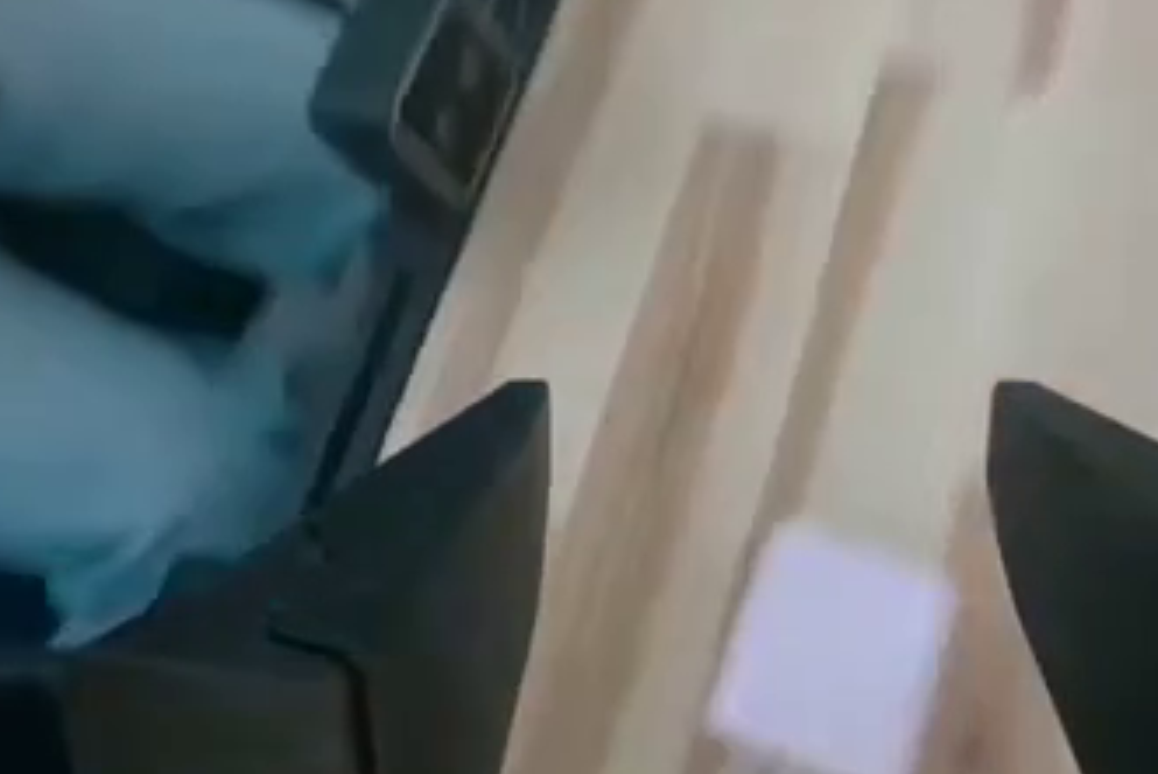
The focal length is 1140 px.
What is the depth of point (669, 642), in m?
0.252
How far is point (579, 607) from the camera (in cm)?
26.0
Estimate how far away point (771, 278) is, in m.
0.285
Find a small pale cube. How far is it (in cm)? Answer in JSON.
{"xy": [820, 705], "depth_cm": 22.2}
